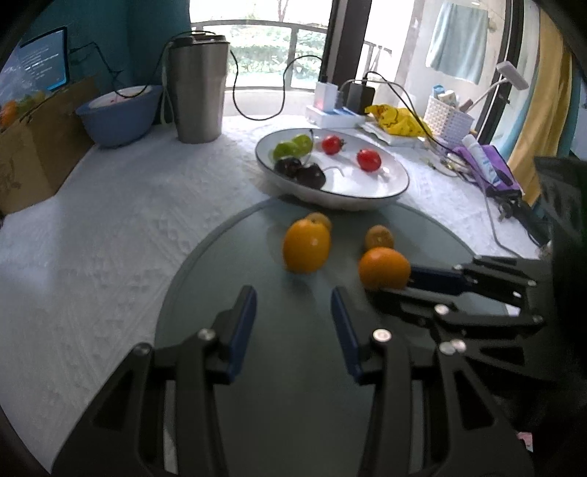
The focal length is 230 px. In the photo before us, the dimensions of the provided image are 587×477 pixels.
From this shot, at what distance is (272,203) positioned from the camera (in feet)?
0.690

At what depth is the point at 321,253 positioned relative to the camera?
0.468ft

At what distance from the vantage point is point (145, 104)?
0.774ft

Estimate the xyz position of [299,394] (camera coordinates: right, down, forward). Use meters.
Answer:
(0.004, 0.088, 0.103)

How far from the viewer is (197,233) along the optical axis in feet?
0.574

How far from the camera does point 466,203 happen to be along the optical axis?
0.909ft

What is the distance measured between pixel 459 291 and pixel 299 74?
2120 millimetres

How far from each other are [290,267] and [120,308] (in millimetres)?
125

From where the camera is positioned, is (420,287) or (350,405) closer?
(350,405)

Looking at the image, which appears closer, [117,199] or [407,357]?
[407,357]

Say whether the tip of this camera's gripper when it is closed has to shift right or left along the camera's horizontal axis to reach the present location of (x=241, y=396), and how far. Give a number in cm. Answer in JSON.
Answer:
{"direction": "left", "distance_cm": 2.7}

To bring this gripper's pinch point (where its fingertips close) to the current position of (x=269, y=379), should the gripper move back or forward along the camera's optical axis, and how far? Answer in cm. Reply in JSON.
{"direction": "back", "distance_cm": 2.3}

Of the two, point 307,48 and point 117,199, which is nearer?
point 117,199

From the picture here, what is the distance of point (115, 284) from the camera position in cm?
12.8

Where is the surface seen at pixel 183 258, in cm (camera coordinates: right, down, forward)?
(-8.2, 1.6, 15.7)

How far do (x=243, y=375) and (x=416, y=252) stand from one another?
17.9cm

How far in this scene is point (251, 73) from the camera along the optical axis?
150.1 cm

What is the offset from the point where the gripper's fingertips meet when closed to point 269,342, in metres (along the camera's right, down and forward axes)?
(-0.013, 0.028, -0.007)

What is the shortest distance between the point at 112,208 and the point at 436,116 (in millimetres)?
622

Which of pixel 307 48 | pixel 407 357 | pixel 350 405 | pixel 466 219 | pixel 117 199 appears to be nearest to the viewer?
pixel 407 357

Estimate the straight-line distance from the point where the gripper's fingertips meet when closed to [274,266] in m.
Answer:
0.037

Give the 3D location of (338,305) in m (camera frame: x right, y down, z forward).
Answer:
(0.022, 0.032, 0.102)

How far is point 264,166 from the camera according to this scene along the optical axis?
0.651ft

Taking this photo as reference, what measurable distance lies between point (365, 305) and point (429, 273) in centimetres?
5.2

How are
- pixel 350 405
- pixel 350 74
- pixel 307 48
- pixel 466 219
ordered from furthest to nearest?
pixel 307 48 → pixel 350 74 → pixel 466 219 → pixel 350 405

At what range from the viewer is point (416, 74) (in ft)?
4.885

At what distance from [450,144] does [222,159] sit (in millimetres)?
499
